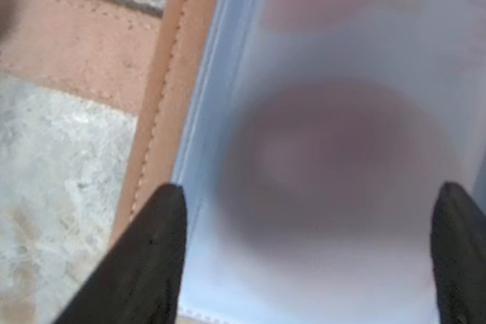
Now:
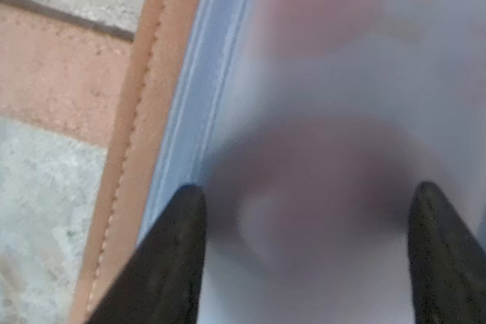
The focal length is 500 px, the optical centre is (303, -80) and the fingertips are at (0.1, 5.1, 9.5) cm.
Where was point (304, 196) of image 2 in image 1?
[315, 153]
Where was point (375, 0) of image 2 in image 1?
out of view
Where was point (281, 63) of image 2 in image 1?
[292, 33]
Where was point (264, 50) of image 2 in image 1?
[276, 21]
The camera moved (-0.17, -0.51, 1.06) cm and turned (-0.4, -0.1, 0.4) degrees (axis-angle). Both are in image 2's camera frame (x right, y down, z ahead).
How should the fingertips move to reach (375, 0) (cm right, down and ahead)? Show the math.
Same point in image 1: out of view, so can't triangulate
Depth ≈ 9.0 cm
Right of the camera = (x − centre x) × depth / focal length = (375 − 303) × 9.0 / 500 = 1.3 cm
Down from the camera = (y − centre y) × depth / focal length = (0 − (-80)) × 9.0 / 500 = 1.4 cm
Offset = (right, down, depth) − fingertips = (1.3, 1.4, 9.0) − (0.1, 5.1, 9.5) = (1.2, -3.7, -0.5) cm
Between the fingers? no
